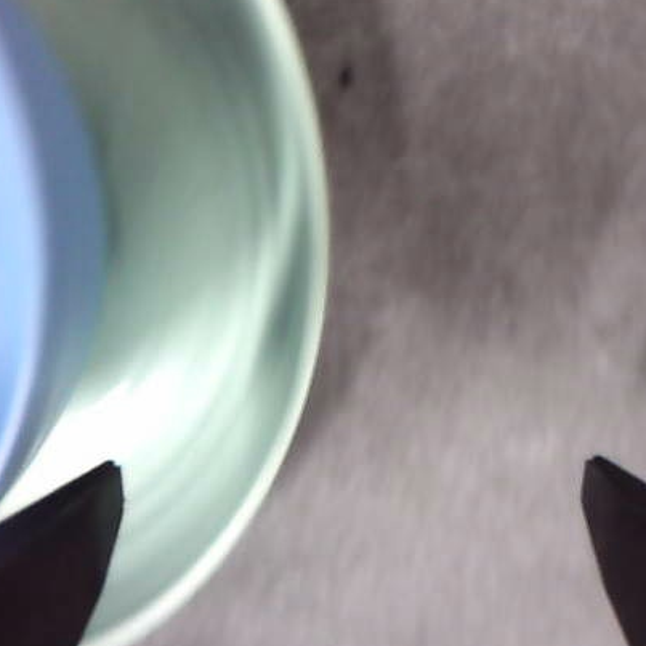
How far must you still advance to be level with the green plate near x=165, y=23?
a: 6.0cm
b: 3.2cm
a: 6.0cm
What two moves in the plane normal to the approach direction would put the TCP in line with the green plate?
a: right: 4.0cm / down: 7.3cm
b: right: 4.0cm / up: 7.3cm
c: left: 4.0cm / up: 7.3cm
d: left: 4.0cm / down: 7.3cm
c: left: 4.0cm / up: 7.3cm
